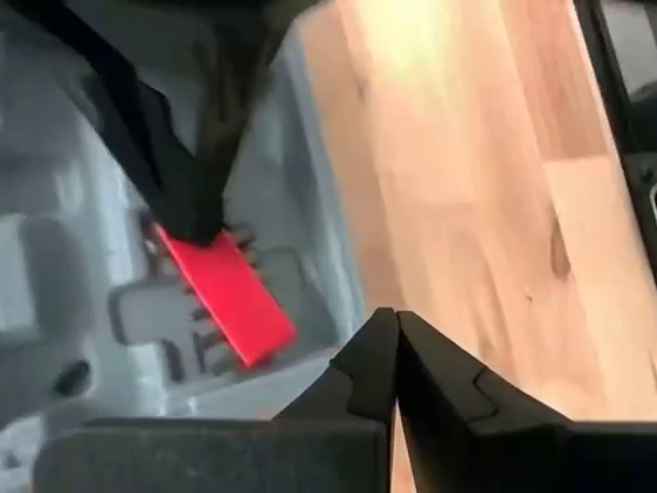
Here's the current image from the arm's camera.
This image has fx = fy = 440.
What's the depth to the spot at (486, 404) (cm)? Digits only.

6.0

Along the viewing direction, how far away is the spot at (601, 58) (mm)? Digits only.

234

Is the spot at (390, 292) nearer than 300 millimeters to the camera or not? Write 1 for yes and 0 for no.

1

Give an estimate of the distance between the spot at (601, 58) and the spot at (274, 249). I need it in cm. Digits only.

21.2

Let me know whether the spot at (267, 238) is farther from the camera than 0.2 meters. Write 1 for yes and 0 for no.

0

